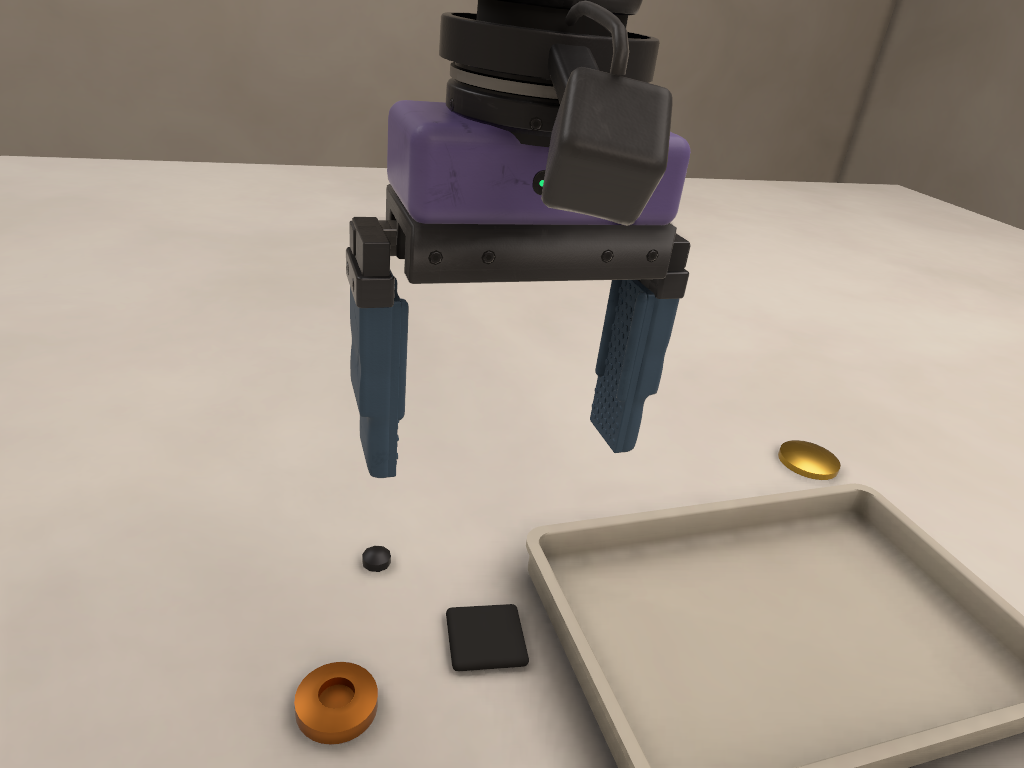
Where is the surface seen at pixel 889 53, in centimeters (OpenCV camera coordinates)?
(130.7, -114.5, 247.3)

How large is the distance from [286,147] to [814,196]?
57.43 inches

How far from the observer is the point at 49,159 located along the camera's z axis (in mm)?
1018

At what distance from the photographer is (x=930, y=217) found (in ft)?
4.253

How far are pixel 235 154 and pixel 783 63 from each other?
71.00 inches

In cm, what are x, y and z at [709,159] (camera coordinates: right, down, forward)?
(69.6, -79.1, 251.5)

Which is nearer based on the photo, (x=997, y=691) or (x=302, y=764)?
(x=302, y=764)

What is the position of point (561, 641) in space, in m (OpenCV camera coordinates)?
(0.025, 0.129, 0.359)

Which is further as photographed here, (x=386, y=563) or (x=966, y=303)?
(x=966, y=303)

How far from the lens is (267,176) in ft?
3.486

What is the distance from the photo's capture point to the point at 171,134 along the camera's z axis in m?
1.961

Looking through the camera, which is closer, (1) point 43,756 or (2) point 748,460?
(1) point 43,756

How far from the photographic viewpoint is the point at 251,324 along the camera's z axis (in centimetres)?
63.8

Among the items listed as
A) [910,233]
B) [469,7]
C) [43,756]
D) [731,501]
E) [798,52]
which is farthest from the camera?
[798,52]

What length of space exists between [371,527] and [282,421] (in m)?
0.132

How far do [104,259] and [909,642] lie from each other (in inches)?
30.18

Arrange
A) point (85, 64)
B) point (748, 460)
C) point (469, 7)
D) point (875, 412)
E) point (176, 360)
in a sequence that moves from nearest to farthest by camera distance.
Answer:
point (748, 460)
point (176, 360)
point (875, 412)
point (85, 64)
point (469, 7)

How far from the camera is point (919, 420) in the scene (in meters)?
0.616

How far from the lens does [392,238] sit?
0.249 meters

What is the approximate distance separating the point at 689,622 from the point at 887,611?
0.120 meters

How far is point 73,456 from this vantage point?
1.486 feet

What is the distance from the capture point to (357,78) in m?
2.035

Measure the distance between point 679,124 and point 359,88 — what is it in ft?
3.504
